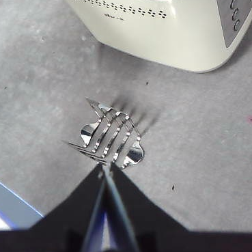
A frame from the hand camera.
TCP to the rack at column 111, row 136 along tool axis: 31.8cm
